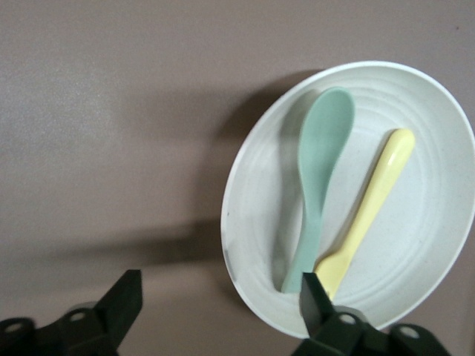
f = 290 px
Were the grey-green spoon seen at 327,125 dragged directly toward the gripper, would it drift left or right in this view?
Left
Sweeping left in the camera image, does the gripper travel away from or toward the grey-green spoon seen at 327,125?
Away from
